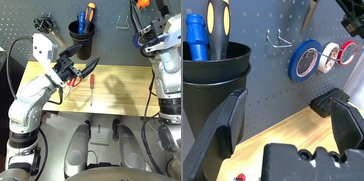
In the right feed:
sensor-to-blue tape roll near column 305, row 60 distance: 39.1 centimeters
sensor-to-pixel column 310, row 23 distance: 33.6 centimeters
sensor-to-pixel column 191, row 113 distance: 15.6 centimeters
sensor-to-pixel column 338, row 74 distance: 60.2 centimeters
